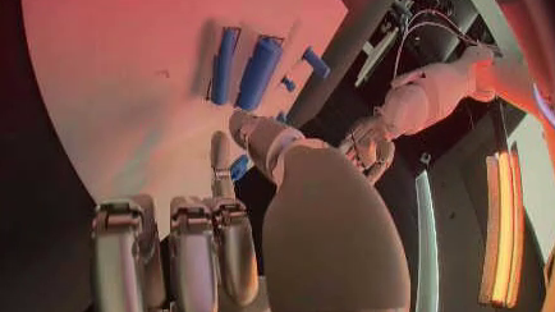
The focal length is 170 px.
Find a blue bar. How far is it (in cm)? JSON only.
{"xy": [267, 53], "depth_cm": 12.7}
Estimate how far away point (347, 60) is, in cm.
47.1
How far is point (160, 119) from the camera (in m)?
0.12
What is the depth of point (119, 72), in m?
0.07
